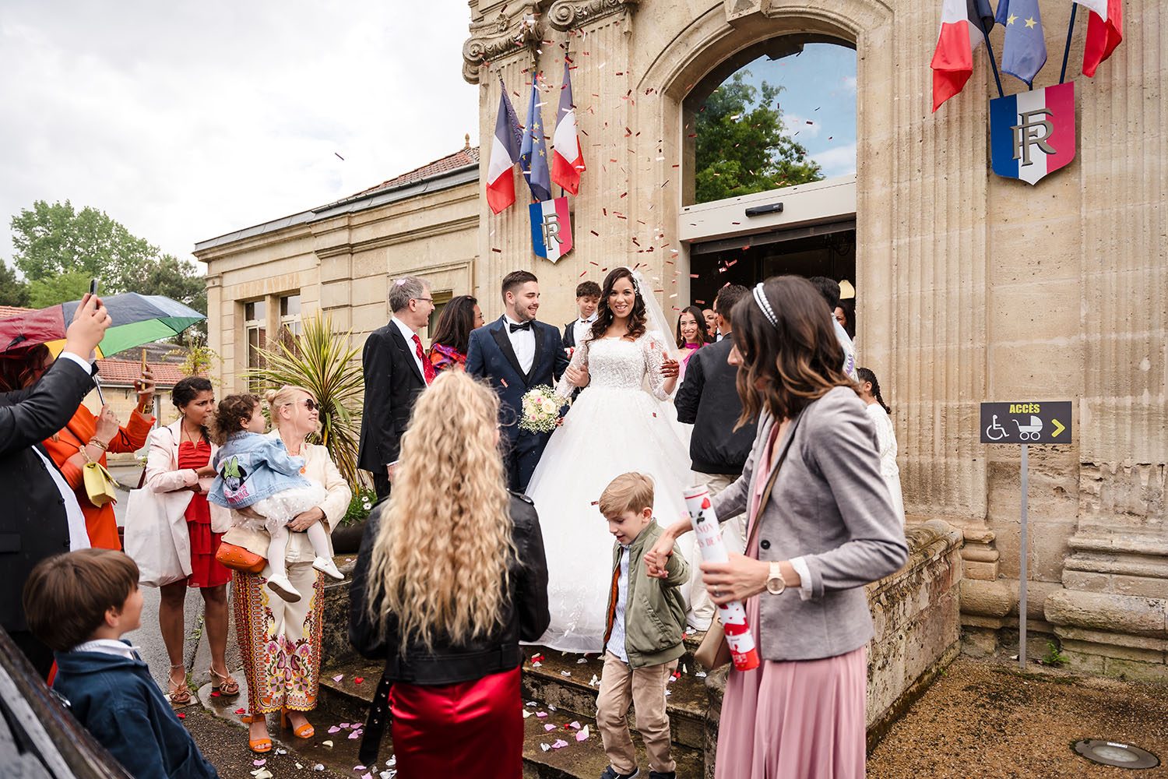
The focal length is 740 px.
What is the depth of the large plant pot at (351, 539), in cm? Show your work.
Edges: (331, 537), (362, 537)
True span ≈ 23.7 cm
Span in pixels = 362 − 331 = 31 px
Depth = focal length × true span ÷ span in pixels = 740 × 23.7 ÷ 31 = 565.7 cm
